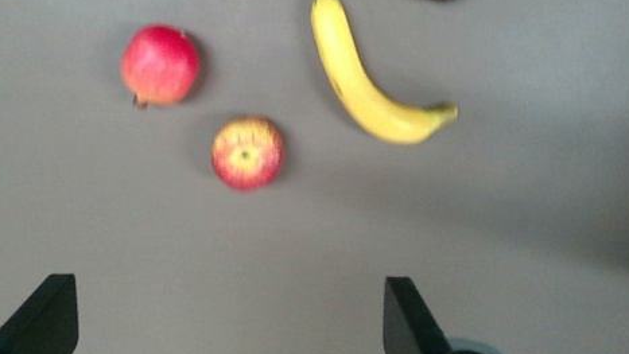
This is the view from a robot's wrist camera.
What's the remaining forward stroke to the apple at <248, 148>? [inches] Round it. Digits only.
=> 14
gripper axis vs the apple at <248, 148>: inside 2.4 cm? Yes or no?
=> Yes.
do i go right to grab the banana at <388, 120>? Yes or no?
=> Yes.
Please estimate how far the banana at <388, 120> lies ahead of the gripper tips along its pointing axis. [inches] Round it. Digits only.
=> 14
